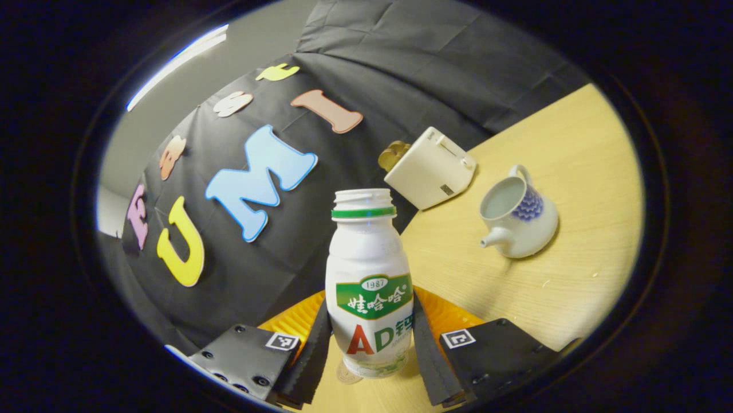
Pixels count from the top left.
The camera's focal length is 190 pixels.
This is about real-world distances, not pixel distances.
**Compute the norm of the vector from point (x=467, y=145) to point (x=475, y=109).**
0.169 m

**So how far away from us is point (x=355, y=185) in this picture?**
0.577 m

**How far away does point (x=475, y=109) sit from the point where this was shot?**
0.468 m

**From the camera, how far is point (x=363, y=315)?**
0.093 m

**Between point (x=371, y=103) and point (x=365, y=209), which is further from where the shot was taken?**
Point (x=371, y=103)

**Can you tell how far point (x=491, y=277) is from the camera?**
0.174 m

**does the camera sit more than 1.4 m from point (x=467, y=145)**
Nope

